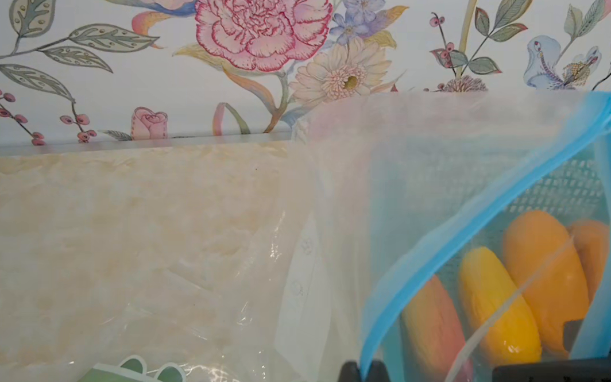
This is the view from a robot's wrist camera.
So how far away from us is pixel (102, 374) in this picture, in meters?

0.384 m

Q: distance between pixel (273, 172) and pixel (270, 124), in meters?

0.088 m

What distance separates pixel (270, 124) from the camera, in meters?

0.570 m

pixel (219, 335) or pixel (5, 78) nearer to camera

pixel (219, 335)

